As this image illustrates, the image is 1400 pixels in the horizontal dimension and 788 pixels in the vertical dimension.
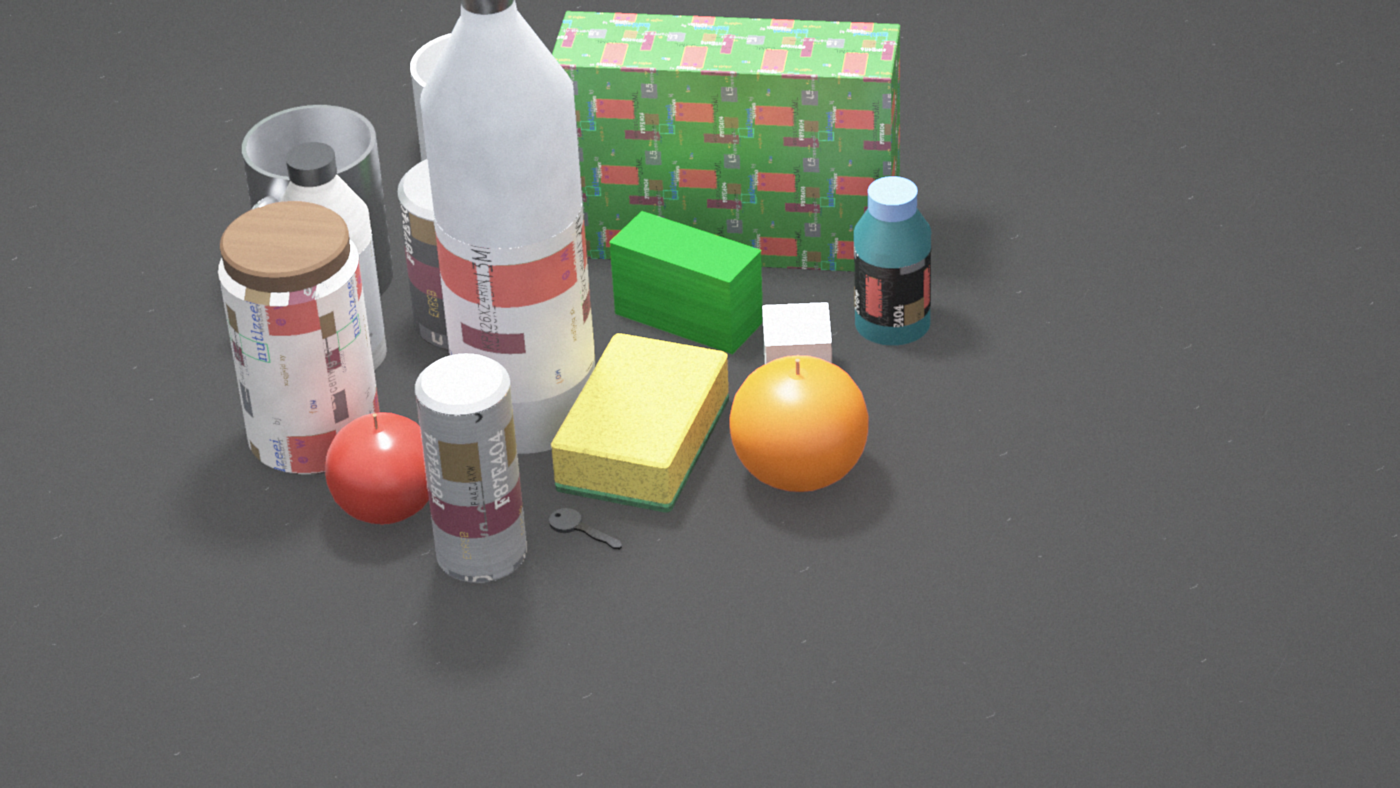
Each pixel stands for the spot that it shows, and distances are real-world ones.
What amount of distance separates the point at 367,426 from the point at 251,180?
9.05 inches

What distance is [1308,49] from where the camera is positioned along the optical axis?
216.2 centimetres

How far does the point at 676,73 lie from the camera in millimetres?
1897

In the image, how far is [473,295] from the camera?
1775 millimetres

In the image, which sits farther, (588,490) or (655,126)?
(655,126)

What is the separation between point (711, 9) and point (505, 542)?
0.634 m

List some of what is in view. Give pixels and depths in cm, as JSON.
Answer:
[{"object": "can", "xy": [471, 467], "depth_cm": 169.4}, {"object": "jar", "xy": [296, 331], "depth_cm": 176.1}]

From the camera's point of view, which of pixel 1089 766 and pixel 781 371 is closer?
pixel 1089 766

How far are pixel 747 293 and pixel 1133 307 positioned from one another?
25.0cm

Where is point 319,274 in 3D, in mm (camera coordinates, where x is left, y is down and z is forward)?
(221, -69, 1748)

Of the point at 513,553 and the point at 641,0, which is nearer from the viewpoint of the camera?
the point at 513,553

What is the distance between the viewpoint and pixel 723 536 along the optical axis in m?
1.777

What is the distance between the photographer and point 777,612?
1.724 metres

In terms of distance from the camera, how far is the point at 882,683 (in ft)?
5.498

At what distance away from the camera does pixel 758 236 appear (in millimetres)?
1968

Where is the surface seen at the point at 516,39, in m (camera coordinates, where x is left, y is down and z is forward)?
(0.103, -0.199, 1.694)

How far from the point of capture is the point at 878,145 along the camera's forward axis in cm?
191.0

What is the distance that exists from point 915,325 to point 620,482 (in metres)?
0.238
